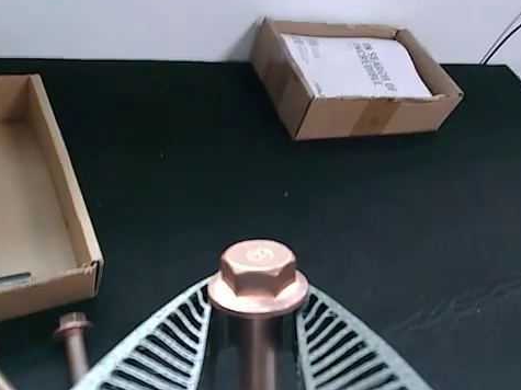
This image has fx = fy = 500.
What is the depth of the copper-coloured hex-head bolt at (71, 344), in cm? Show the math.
Real size ≈ 3.3 cm
Endpoints: (70, 372), (74, 312)
Apparent size = √((74 − 70)² + (372 − 312)²) = 60 px
Depth = focal length × real size / apparent size = 500 × 3.3 / 60 = 27.5 cm
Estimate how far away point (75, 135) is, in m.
0.382
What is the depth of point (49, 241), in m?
0.318
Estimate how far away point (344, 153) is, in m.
0.498
